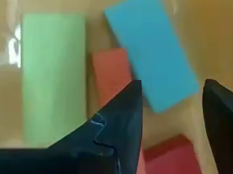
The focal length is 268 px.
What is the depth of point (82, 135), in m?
0.064
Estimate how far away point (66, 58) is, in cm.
12.0
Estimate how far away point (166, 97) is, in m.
0.124
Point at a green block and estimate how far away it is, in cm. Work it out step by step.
Pixel: (53, 74)
Opposite edges: (21, 80), (85, 79)
Span in pixels = √((85 − 21)² + (80 − 79)²) = 64 px
Physical span ≈ 2.7 cm
Distance = focal length × physical span / span in pixels = 268 × 2.7 / 64 = 11.3 cm
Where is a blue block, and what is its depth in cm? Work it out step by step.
Pixel: (153, 59)
Opposite edges: (130, 62), (178, 38)
Span in pixels = √((178 − 130)² + (62 − 38)²) = 54 px
Physical span ≈ 2.5 cm
Distance = focal length × physical span / span in pixels = 268 × 2.5 / 54 = 12.4 cm
